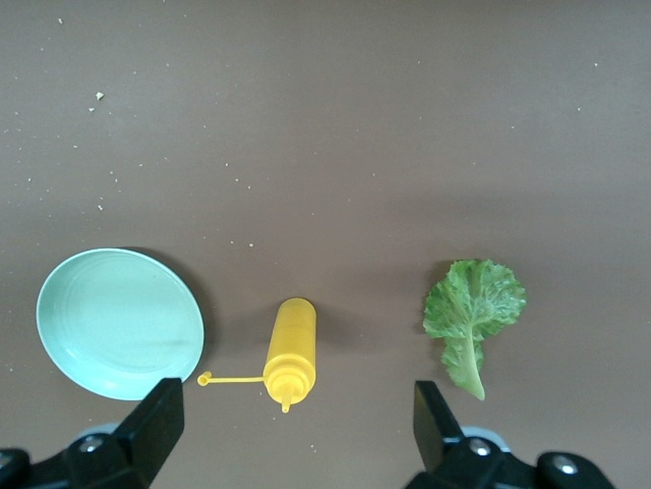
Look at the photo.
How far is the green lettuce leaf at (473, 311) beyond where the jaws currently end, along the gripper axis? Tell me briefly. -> 11.4 inches along the approach axis.
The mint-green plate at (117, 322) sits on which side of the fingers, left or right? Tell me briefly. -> The answer is left.
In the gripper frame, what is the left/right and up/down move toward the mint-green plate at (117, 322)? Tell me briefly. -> Shift 9.7 inches left and 2.8 inches down.
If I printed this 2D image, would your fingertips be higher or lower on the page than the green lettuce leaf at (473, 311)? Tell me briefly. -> The fingertips are lower in the 2D image.
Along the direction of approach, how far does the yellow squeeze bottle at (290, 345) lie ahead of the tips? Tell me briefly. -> 7.9 inches from the fingertips.
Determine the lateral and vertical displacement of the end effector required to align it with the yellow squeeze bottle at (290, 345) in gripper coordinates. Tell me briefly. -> Go 0.9 inches left and 2.2 inches down.
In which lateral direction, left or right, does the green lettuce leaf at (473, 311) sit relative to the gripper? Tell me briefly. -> Confirmed: right.
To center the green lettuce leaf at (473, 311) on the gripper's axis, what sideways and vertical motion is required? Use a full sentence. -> It's 7.2 inches right and 2.0 inches down in the gripper's frame.
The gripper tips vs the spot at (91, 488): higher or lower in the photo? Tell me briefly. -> In the photo, the gripper tips appear higher than the spot at (91, 488).
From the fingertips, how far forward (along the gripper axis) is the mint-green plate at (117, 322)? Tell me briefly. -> Close to 12.5 inches.
